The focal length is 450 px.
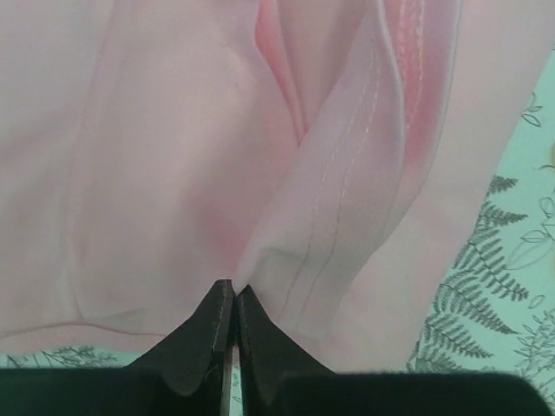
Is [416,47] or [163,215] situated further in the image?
[163,215]

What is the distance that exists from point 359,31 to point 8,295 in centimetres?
21.0

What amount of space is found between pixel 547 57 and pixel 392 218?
0.095m

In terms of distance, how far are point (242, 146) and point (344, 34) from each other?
0.064m

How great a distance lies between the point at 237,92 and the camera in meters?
0.203

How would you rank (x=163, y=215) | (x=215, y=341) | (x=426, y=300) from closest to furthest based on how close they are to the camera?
(x=215, y=341), (x=163, y=215), (x=426, y=300)

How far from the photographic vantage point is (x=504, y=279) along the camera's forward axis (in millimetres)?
236

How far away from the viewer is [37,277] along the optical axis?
0.704ft

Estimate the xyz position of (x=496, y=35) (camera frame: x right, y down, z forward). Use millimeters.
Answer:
(91, -72, 200)

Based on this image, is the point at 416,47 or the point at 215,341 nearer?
the point at 215,341

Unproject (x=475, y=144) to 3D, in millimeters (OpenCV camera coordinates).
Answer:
(88, -28, 209)

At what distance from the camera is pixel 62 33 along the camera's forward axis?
18.7 centimetres

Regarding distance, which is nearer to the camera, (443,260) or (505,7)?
(505,7)

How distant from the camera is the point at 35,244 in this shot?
21.1 cm

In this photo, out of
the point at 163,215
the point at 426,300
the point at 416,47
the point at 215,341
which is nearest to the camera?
the point at 215,341

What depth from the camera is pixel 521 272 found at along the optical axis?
0.235 meters

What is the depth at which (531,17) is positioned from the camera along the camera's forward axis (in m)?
0.199

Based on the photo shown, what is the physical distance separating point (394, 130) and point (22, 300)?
0.198 m

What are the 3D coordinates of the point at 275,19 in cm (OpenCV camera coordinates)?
(-0.1, -7.9, 19.4)

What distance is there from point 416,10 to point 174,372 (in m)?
0.169

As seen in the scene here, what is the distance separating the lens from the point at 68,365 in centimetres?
23.8

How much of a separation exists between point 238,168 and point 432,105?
0.088 m

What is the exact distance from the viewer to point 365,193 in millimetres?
184
